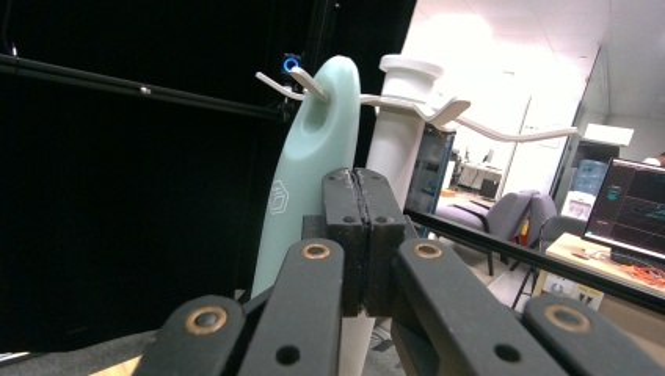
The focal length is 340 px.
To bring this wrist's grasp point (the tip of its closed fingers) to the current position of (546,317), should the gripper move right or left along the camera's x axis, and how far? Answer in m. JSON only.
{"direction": "right", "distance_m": 0.026}

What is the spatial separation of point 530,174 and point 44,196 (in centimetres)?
431.3

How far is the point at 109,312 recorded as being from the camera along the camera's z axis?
111.7 centimetres

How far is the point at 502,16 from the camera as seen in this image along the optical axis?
3.344m

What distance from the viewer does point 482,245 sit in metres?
1.024

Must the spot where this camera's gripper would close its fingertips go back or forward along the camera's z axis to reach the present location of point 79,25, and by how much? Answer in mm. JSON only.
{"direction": "forward", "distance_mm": 721}

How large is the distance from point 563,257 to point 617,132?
10.023 feet

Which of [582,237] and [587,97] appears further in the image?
[587,97]

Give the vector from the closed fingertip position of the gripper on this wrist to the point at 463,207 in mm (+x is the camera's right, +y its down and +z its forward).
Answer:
(1159, 169, 2902)

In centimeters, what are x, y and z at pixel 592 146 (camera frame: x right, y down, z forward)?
(248.5, -39.4, 322.6)

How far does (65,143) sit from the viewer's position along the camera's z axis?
2.932ft

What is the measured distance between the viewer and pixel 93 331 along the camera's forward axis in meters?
1.100

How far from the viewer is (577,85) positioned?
12.470ft

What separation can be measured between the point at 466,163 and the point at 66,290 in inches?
180.53

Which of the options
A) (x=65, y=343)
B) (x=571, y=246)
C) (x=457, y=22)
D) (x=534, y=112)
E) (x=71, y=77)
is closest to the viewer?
(x=71, y=77)

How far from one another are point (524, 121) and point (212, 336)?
4.834 m

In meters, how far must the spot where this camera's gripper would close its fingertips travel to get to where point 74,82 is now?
0.999

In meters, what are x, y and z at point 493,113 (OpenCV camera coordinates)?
(2.080, -0.956, 4.367)

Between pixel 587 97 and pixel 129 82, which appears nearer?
pixel 129 82

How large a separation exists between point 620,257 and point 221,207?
1.521 meters

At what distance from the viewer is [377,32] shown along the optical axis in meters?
1.263

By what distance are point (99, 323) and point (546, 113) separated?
15.027ft

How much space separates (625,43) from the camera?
3118 mm

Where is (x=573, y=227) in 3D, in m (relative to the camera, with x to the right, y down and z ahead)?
(1.382, 0.230, 1.934)

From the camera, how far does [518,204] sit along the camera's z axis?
2957 millimetres

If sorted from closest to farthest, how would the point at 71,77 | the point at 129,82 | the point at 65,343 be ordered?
the point at 71,77
the point at 129,82
the point at 65,343
